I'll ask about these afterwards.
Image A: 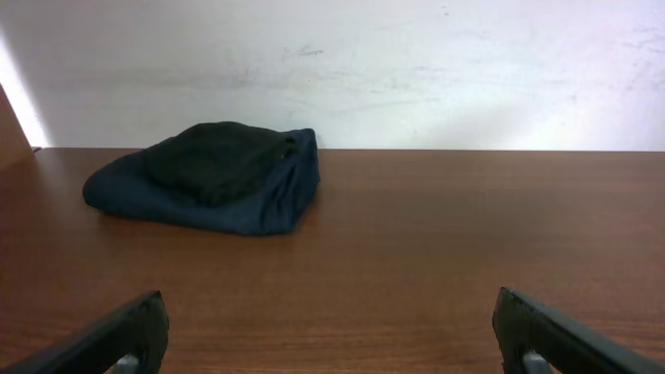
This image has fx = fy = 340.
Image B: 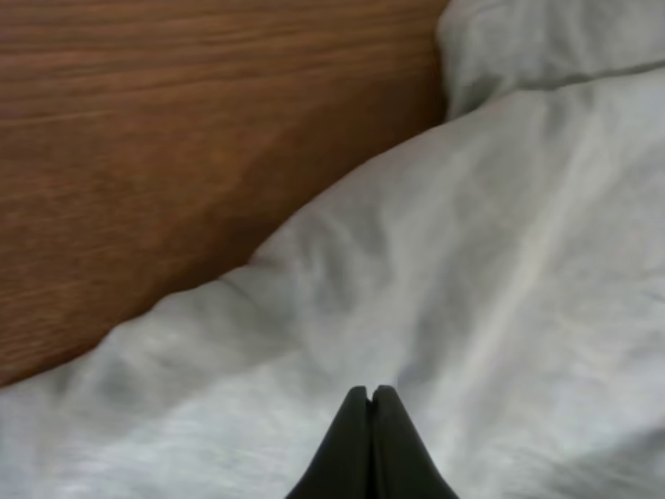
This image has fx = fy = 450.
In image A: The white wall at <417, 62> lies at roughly 553 millimeters from the camera.
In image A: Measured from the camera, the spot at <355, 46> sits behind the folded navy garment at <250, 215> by 154 millimeters.
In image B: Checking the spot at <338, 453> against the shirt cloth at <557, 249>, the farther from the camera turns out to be the shirt cloth at <557, 249>.
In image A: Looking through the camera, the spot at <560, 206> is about 453 millimeters away.
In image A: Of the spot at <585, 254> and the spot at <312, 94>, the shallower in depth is the spot at <585, 254>.
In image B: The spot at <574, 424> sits 159 millimeters from the camera.
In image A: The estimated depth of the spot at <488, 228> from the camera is 411 millimeters.
